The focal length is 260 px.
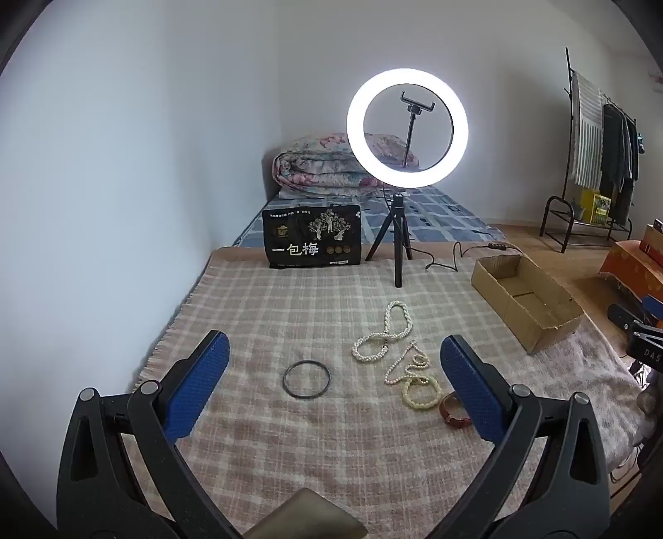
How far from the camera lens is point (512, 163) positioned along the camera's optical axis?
1.578 meters

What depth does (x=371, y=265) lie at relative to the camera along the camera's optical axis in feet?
2.089

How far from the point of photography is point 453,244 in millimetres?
726

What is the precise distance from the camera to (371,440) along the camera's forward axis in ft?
0.844

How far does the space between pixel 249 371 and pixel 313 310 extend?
0.582ft

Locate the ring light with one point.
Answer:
(408, 129)

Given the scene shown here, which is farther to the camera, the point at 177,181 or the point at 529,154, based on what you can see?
the point at 529,154

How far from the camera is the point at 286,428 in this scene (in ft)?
0.890

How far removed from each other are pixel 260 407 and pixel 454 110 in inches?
24.55

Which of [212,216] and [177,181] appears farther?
[212,216]

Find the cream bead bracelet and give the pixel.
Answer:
(422, 392)

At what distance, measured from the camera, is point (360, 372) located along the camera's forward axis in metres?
0.356

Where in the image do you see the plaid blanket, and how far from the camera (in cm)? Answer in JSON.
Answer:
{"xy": [257, 299], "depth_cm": 51.6}

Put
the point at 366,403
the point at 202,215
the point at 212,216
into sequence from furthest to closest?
the point at 212,216
the point at 202,215
the point at 366,403

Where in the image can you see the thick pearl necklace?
(383, 334)

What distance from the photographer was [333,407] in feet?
0.991

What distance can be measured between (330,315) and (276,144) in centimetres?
131.5

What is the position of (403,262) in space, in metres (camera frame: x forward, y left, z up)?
(0.643, -0.184, -0.001)

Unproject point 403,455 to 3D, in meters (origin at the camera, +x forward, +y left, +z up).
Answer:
(0.234, -0.085, -0.233)

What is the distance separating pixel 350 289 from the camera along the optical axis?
1.796 ft

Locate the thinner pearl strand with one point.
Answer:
(404, 365)

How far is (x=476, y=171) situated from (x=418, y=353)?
1.803m
